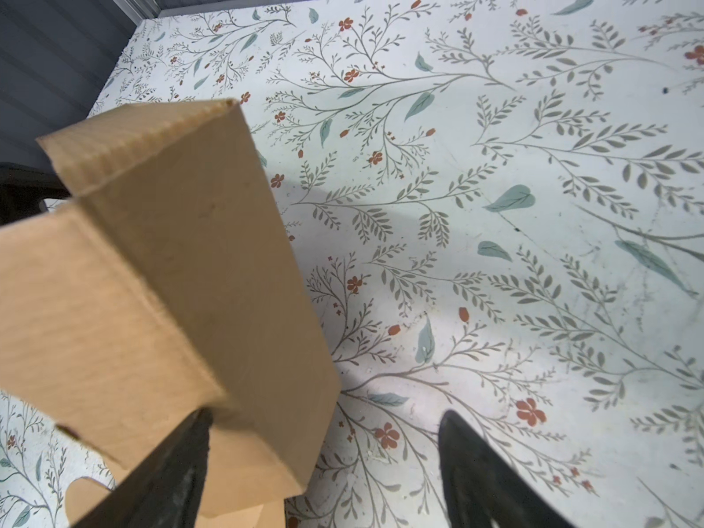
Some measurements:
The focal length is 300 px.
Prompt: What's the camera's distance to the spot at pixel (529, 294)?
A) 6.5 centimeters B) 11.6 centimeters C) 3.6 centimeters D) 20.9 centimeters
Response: D)

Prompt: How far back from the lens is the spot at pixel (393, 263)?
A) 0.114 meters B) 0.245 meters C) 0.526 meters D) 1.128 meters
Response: B)

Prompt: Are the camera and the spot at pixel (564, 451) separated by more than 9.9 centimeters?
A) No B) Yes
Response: B)

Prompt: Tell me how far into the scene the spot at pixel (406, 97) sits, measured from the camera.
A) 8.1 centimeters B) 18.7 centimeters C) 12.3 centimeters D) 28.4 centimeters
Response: D)

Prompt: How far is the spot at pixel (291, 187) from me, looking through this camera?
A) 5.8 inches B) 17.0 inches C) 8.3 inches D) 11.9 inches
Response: D)

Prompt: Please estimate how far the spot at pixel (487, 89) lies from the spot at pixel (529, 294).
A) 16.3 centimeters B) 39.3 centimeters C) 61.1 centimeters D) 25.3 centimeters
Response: A)

